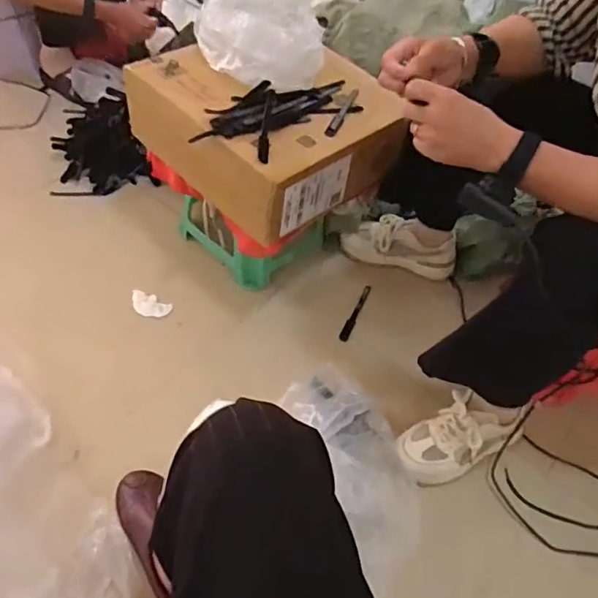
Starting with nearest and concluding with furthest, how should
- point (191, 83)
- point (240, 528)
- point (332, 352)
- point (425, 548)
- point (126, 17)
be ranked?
point (240, 528)
point (425, 548)
point (191, 83)
point (332, 352)
point (126, 17)

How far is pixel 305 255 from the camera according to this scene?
1.178 m

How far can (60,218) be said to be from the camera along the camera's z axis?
1.172 m

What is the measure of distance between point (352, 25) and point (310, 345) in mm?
813

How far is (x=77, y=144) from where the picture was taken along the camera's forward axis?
4.166 ft

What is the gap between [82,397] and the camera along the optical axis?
0.924 m

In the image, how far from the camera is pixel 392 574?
80.6 centimetres

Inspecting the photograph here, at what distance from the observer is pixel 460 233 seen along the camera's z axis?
45.86 inches

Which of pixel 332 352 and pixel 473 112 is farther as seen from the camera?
pixel 332 352

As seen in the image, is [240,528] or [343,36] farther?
[343,36]

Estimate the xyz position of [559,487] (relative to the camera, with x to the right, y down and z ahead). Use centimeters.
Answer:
(45.0, 32.7, 93.1)

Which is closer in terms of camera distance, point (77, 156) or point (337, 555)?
point (337, 555)

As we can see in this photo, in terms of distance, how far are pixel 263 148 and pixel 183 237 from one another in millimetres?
431

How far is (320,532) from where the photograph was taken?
427mm

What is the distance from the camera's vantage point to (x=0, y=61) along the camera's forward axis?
56.97 inches

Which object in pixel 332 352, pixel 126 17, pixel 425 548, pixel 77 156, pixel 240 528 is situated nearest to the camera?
pixel 240 528

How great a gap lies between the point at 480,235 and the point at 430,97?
1.930ft

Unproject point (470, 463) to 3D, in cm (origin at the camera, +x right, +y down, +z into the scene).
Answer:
(27.7, 26.6, 87.0)

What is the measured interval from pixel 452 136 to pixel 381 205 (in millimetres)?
694

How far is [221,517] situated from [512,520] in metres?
0.642

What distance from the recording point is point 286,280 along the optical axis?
1.147 meters

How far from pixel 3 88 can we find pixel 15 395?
948mm

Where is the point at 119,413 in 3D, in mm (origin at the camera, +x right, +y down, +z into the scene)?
(-309, 197, 928)
